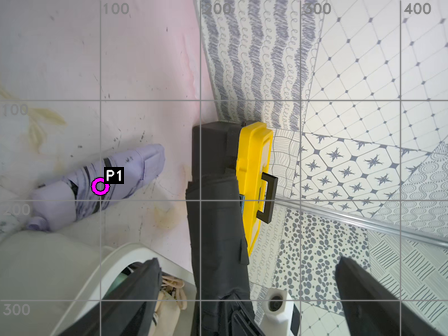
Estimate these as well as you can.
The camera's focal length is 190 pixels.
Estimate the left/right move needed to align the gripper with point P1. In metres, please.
left 0.181

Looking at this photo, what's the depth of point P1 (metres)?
0.230

